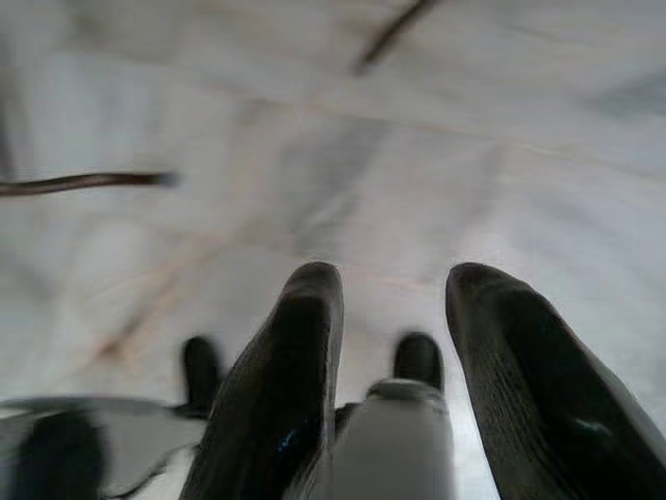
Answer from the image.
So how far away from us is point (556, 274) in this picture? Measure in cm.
60.1 centimeters.

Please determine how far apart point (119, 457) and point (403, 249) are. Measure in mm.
452 millimeters.

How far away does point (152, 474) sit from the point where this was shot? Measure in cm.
38.4 centimeters.

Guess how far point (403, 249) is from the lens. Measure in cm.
64.9 centimeters.

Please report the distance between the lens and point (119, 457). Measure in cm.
34.5 centimeters.

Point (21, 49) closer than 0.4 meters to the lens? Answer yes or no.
No.

